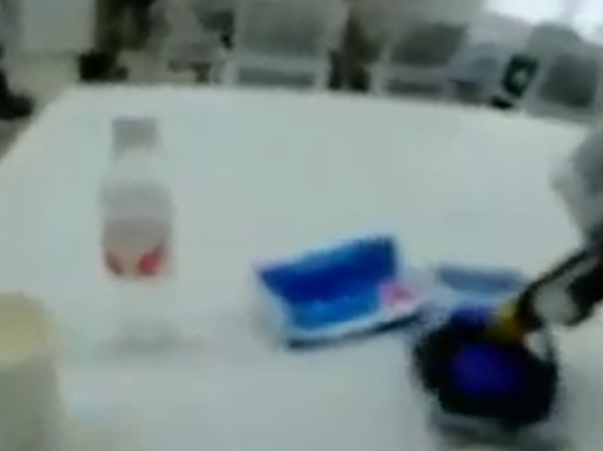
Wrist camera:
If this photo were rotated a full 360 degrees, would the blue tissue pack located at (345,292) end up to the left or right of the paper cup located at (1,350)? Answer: right
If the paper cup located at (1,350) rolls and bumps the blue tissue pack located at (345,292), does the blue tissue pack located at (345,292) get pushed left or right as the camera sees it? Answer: right
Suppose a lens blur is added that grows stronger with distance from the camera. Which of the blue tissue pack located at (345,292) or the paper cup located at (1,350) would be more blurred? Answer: the blue tissue pack
